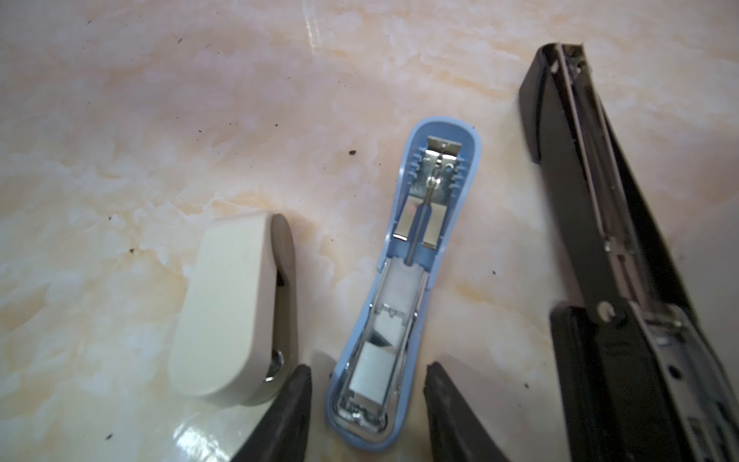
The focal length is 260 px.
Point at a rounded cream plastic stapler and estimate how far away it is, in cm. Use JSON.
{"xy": [234, 345], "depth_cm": 6.9}
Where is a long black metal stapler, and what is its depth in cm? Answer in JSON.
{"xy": [647, 395], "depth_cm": 7.3}
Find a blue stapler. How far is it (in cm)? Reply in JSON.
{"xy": [368, 393], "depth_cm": 9.5}
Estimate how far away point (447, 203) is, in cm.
10.1
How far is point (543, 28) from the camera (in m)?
0.20
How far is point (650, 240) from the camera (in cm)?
9.3
